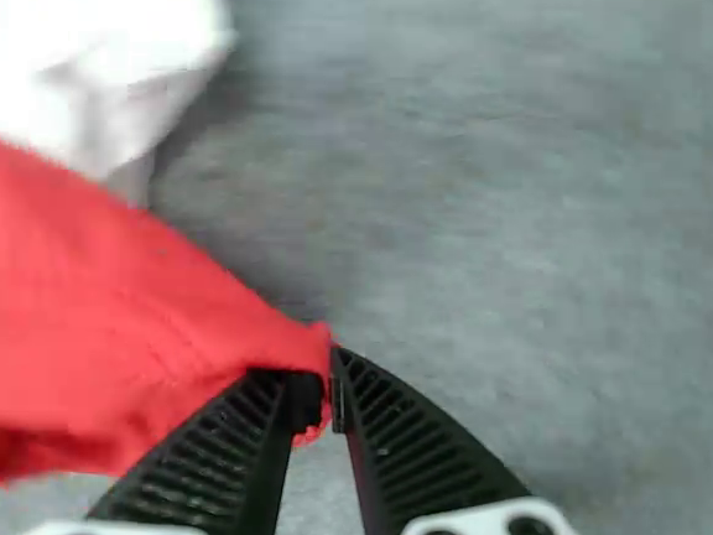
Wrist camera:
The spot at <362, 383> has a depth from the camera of 11 centimetres.
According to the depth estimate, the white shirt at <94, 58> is 21 centimetres from the camera.
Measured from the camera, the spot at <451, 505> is 8 centimetres away.
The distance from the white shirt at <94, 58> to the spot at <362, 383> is 17 centimetres.
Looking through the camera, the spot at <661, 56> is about 23 centimetres away.
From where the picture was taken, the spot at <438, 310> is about 26 centimetres away.
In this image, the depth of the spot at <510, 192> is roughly 24 centimetres.
